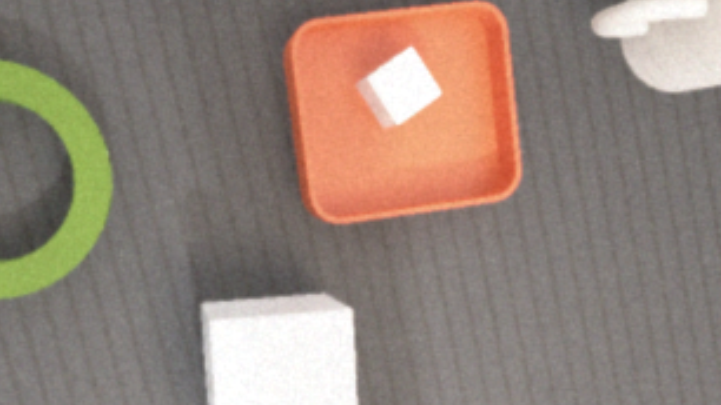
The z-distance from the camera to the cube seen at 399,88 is 44.1 cm.
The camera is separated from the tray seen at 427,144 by 47.2 cm.
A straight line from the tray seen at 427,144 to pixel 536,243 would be 8.2 cm long.
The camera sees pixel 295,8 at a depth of 45.8 cm.
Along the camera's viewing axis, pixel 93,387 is 43.5 cm out.
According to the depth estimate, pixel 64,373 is 43.2 cm from the camera.
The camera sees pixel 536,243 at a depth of 49.1 cm.
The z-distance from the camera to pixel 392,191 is 46.8 cm.
